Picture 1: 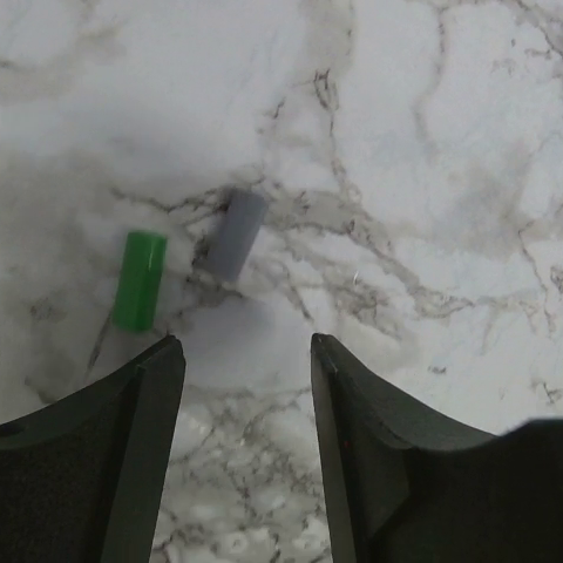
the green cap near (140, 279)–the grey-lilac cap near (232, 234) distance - 3.5cm.
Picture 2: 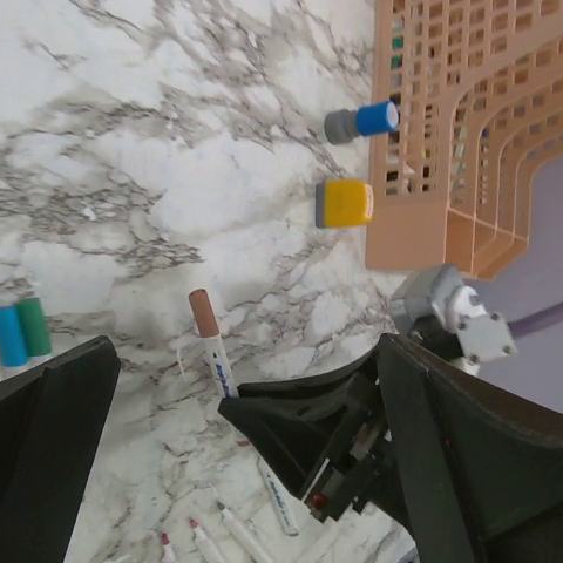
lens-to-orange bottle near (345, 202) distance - 41.7cm.
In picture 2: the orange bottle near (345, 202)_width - 5.4cm.
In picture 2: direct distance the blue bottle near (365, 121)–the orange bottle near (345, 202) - 7.7cm.
